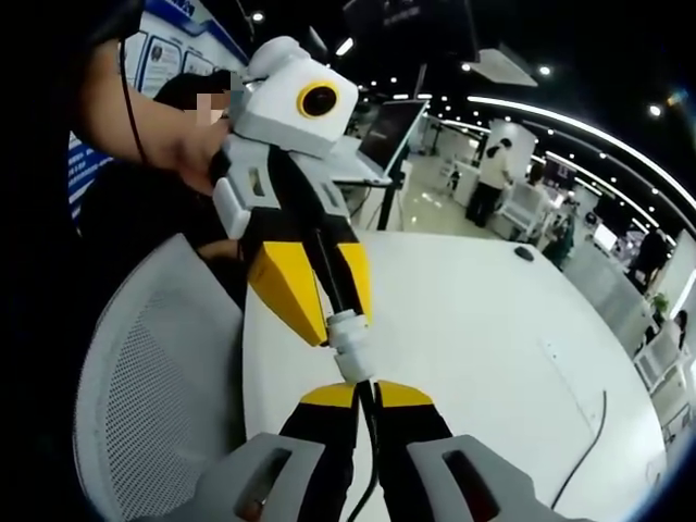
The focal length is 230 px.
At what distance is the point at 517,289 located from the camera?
551 millimetres

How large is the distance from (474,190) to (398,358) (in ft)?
13.04

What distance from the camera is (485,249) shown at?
2.355ft

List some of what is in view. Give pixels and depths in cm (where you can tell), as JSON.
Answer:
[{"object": "thin black cable", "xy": [375, 463]}, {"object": "gland", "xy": [350, 345], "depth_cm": 9.7}, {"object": "mesh chair", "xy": [151, 413]}]

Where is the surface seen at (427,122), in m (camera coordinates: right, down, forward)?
(1.789, -3.783, 4.820)

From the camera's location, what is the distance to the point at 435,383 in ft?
0.97

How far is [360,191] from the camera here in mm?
2196

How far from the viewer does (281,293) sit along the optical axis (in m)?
0.10

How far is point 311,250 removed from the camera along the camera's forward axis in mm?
130

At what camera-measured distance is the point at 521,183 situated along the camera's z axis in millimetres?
2079

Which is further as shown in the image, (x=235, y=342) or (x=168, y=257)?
(x=235, y=342)

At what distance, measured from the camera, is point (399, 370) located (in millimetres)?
308

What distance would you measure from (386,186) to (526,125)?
234.93 inches

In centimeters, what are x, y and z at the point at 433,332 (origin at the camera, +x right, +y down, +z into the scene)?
(13.2, 10.9, 37.9)

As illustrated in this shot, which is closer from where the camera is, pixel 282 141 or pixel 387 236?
pixel 282 141

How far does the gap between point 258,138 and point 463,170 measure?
4.46m

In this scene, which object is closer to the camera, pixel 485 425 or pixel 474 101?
pixel 485 425

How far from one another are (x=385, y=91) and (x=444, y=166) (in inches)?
96.16
